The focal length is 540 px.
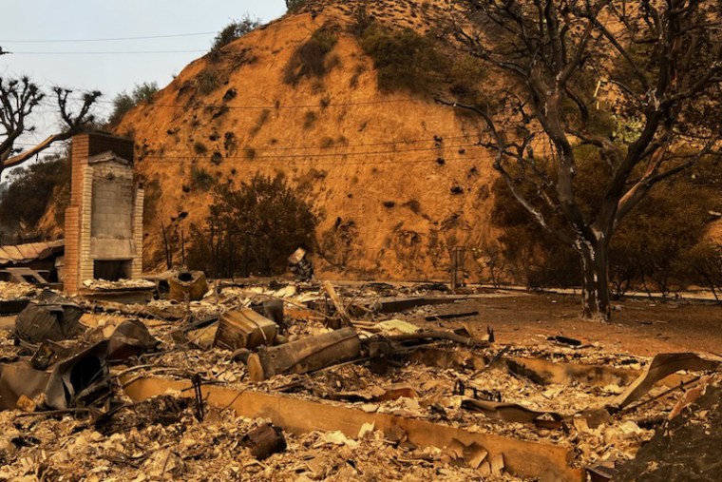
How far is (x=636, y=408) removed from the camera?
449 cm

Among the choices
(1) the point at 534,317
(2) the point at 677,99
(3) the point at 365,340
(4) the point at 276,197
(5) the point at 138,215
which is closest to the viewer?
(3) the point at 365,340

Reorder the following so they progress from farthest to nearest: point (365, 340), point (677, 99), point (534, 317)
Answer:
1. point (534, 317)
2. point (677, 99)
3. point (365, 340)

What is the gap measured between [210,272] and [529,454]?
23.1 m

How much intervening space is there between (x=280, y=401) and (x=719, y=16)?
1294cm

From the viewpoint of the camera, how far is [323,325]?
9180 millimetres

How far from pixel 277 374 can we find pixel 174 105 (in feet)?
123

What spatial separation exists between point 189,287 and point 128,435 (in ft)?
32.5

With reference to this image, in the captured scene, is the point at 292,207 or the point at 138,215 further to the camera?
the point at 292,207

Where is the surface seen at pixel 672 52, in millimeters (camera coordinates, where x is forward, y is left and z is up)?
(10945, -6260, 3785)

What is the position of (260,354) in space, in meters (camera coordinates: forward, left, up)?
(5.89, 1.09, -1.22)

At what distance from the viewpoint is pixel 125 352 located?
668cm

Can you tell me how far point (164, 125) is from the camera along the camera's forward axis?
38.1 metres

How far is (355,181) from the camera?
3089 cm

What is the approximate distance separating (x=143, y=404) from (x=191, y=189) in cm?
3041

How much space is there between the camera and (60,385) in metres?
5.26

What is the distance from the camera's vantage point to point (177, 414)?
5.04 meters

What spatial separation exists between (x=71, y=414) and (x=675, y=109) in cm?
1204

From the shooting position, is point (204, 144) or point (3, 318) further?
point (204, 144)

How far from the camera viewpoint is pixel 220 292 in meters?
16.0

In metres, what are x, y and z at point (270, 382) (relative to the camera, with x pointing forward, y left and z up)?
(5.61, 0.94, -1.46)

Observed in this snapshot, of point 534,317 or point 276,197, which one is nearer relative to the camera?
point 534,317

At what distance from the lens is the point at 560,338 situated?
8.52m
